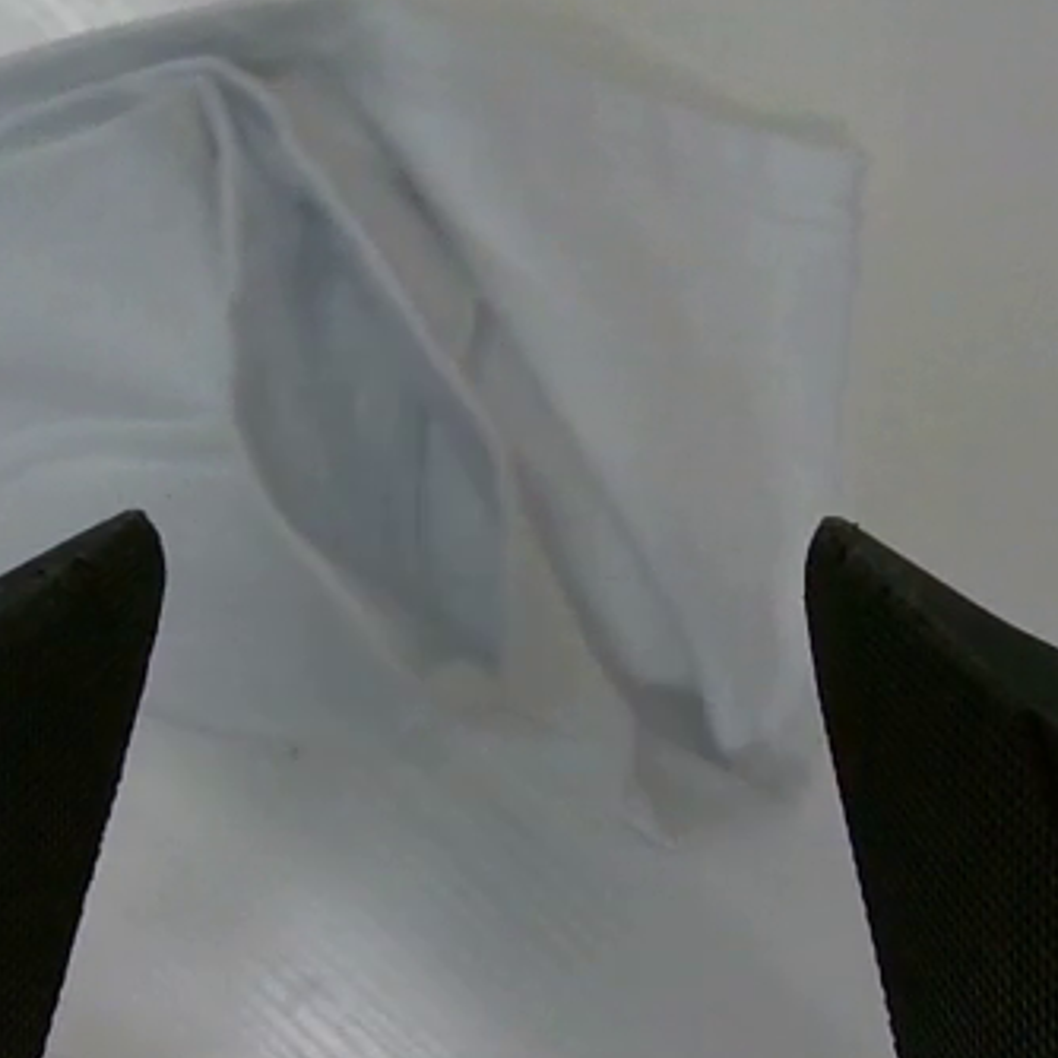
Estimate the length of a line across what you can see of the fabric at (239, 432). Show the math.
Real span ≈ 18.0 cm
Endpoints: (219, 725), (269, 5)
Apparent span = √((269 − 219)² + (725 − 5)²) = 722 px
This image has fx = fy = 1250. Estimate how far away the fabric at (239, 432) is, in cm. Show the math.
Depth = focal length × real span / apparent span = 1250 × 18.0 / 722 = 31.2 cm
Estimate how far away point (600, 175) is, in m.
0.322
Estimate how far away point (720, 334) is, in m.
0.332
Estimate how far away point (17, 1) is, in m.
0.291
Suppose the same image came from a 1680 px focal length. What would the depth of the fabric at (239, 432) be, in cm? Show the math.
Depth = focal length × real span / apparent span = 1680 × 18.0 / 722 = 41.9 cm
